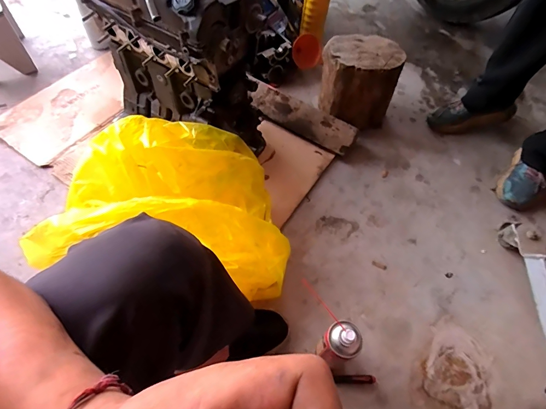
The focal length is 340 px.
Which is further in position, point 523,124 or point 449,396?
point 523,124

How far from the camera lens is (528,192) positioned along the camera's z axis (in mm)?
941

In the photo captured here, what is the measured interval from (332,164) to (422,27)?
0.958 meters

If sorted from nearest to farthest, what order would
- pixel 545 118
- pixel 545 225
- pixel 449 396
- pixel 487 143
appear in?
1. pixel 449 396
2. pixel 545 225
3. pixel 487 143
4. pixel 545 118

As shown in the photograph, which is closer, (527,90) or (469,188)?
(469,188)

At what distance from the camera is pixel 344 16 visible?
1.540 metres

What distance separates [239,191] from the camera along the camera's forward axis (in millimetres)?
836

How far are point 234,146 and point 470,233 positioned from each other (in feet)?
2.224

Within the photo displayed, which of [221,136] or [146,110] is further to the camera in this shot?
[146,110]

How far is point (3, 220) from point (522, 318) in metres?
1.293

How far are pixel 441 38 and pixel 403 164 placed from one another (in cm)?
80.9

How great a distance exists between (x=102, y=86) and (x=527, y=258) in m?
1.366

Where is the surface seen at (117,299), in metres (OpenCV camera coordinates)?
(-0.121, 0.074, 0.266)

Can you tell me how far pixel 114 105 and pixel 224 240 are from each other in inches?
27.34

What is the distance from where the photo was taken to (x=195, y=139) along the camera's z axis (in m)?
0.750

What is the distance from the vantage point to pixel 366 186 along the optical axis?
983mm

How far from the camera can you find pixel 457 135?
1.132m

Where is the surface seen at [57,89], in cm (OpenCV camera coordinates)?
(-72.4, -38.7, 115.1)

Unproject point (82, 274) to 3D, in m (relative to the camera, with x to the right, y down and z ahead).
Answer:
(-0.157, 0.057, 0.282)

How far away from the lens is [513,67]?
2.843 ft

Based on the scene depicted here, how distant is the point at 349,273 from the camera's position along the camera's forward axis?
0.840m

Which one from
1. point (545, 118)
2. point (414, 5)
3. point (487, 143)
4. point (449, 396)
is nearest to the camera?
point (449, 396)

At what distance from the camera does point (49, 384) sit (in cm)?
17.3
